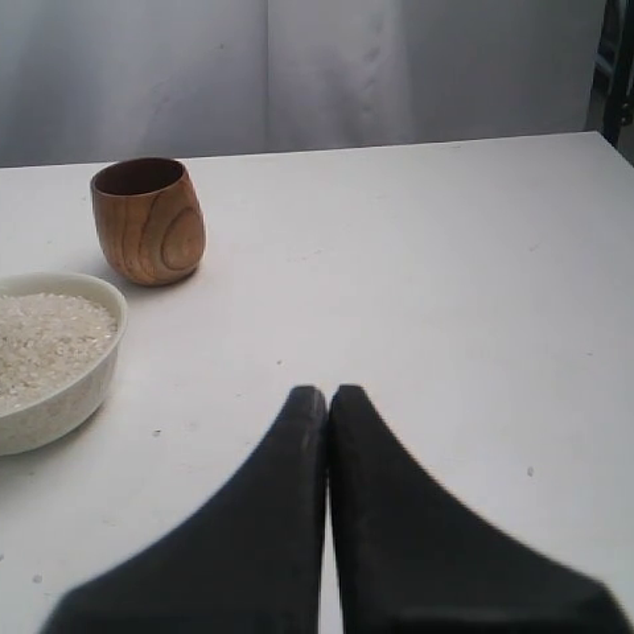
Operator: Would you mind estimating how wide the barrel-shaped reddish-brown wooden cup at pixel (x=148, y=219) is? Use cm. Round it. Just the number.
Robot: 7
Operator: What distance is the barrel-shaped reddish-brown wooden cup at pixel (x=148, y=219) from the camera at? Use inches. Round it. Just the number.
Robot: 18
